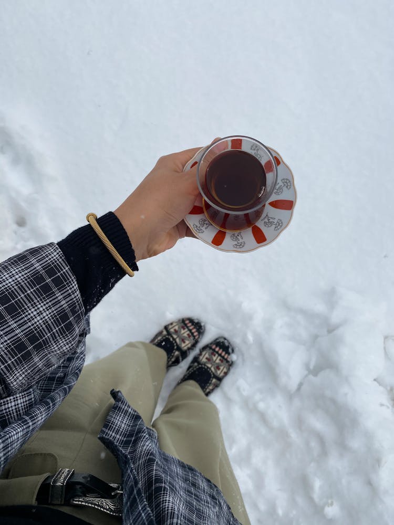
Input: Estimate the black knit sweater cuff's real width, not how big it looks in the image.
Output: About 9.2 cm.
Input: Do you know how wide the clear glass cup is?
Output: Somewhere near 7.6 cm.
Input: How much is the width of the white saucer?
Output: Around 11.5 cm across.
